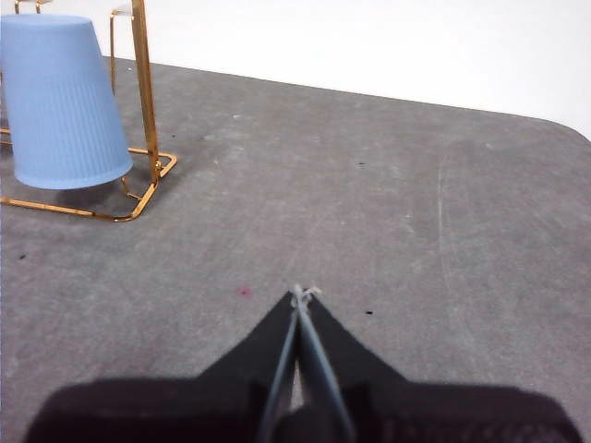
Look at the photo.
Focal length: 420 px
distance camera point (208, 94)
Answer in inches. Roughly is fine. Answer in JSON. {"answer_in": 24}
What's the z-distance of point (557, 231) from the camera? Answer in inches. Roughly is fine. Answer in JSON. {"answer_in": 16}
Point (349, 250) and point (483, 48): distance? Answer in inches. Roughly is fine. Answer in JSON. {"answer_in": 20}
